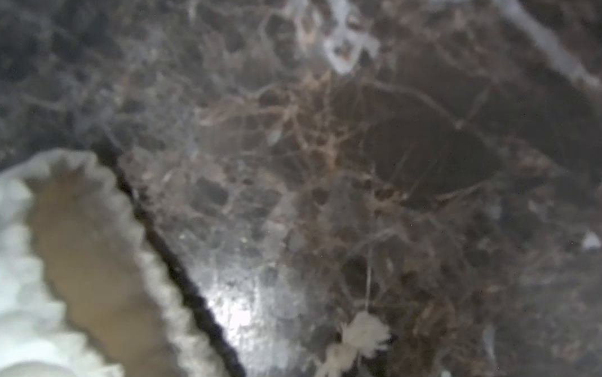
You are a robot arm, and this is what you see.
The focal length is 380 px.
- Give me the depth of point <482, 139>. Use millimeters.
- 78 mm
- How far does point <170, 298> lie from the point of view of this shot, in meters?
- 0.093 m
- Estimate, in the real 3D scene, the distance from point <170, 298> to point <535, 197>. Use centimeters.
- 8.7 cm
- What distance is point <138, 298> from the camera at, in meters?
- 0.093 m
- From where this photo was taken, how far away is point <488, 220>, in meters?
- 0.081 m
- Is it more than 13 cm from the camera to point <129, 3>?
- no
